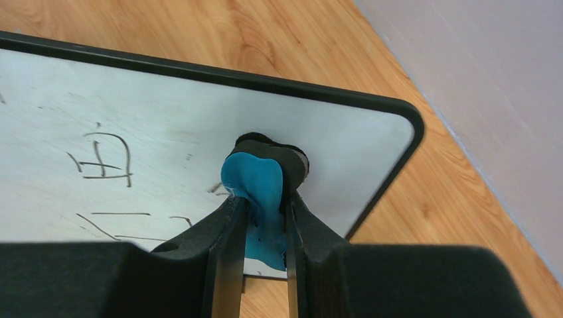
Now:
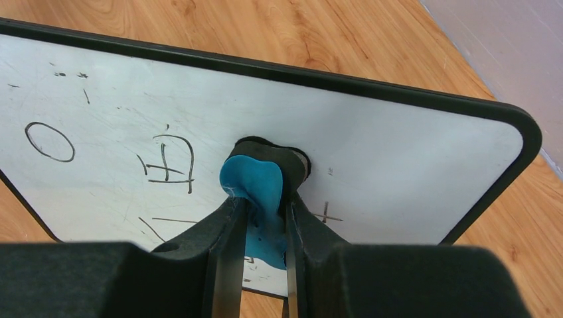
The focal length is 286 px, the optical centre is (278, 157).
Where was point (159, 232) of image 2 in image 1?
[102, 226]
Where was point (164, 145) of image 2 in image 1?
[96, 142]
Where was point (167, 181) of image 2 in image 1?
[104, 176]
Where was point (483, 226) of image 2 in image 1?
[401, 189]
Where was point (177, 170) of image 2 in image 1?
[113, 166]
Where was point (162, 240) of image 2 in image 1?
[107, 234]
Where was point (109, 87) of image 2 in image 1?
[26, 86]
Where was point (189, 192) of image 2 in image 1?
[128, 186]
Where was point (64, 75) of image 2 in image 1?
out of view
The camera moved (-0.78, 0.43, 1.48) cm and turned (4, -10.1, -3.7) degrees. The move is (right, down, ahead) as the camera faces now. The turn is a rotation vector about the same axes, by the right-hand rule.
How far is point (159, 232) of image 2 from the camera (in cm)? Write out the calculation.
In image 1: (102, 226)
Lens distortion: small
Without the rotation = (102, 226) rotated by (-4, 10.1, 3.7) degrees = (159, 231)
Disparity in y = 231 − 232 = -1 px, too small to triangulate
Depth ≈ 21.5 cm
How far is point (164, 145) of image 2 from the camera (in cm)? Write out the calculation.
In image 1: (96, 142)
Lens distortion: small
Without the rotation = (96, 142) rotated by (-4, 10.1, 3.7) degrees = (161, 153)
Disparity in y = 153 − 145 = 8 px, too small to triangulate
Depth ≈ 15.4 cm
